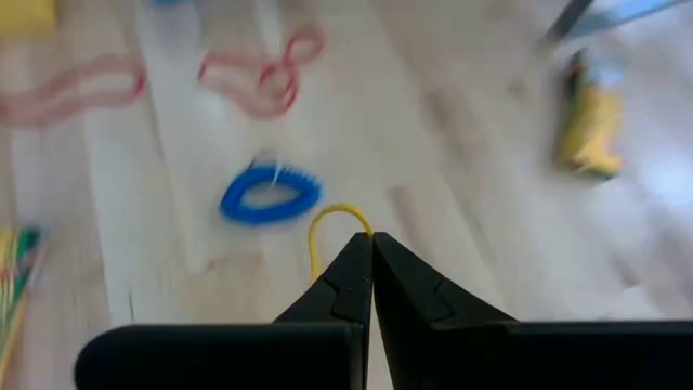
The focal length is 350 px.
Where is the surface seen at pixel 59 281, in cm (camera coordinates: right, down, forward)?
(-17.4, 5.4, 21.2)

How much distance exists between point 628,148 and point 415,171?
0.545 feet

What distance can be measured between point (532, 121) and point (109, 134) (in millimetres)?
304

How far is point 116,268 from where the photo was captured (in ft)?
0.71

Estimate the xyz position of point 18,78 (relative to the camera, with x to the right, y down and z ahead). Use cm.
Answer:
(-22.9, -8.0, 24.6)

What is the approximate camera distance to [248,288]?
21.8cm

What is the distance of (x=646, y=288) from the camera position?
0.758 feet

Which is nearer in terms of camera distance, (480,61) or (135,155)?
(135,155)

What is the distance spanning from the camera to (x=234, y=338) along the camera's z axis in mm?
35

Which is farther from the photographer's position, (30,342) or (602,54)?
(602,54)

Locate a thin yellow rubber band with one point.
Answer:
(329, 225)

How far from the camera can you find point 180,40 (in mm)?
266

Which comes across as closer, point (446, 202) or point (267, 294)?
point (267, 294)

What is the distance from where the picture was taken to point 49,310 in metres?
0.21

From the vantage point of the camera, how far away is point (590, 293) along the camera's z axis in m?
0.23

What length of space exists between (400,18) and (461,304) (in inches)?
11.01

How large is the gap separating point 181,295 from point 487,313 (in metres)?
0.20

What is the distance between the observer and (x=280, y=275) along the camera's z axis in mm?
221
